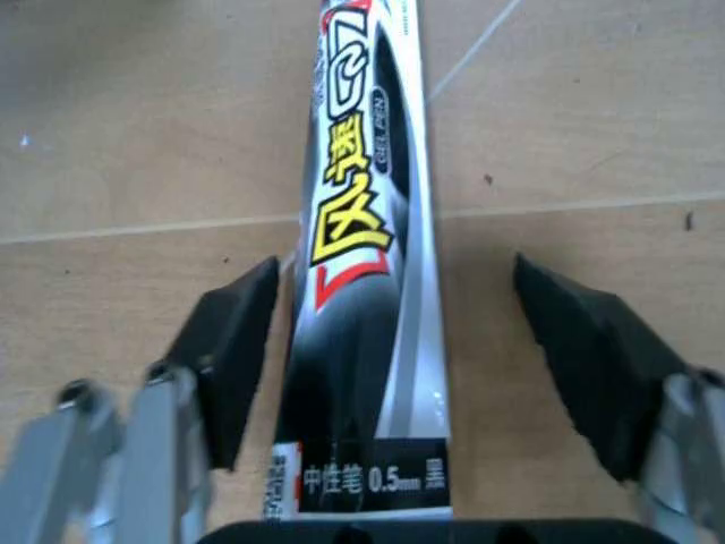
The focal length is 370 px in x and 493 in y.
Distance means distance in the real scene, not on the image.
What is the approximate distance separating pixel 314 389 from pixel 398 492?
1.10 inches

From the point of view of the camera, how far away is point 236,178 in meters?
0.166

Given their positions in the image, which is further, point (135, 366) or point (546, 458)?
point (135, 366)

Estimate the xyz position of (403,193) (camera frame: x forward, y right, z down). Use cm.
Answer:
(11.0, 1.3, -1.9)

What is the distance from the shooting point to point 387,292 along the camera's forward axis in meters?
0.101

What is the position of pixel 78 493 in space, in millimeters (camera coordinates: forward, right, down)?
(70, -54, 32)

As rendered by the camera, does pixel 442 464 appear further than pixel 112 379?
No

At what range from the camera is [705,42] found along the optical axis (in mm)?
145

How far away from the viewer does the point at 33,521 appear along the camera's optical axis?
0.062m

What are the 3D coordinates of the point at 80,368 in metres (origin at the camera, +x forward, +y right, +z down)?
(0.148, -0.114, 0.028)

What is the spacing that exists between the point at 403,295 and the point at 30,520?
0.274 ft

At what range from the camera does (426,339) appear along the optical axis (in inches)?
3.93

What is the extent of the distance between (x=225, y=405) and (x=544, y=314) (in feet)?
0.303

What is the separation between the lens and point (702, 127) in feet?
0.438

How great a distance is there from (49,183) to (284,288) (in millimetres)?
146

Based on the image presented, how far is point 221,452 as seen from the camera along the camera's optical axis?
8.5 cm

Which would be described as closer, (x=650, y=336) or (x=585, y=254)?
(x=650, y=336)

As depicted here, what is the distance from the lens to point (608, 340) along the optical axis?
8.7 centimetres

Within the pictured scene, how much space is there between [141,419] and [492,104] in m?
0.148

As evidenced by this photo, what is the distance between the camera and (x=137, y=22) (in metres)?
0.222

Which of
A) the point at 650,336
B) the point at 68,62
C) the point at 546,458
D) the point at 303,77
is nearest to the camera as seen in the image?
the point at 650,336

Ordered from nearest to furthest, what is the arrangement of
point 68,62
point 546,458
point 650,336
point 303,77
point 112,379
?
point 650,336, point 546,458, point 112,379, point 303,77, point 68,62

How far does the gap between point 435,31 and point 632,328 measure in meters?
0.132
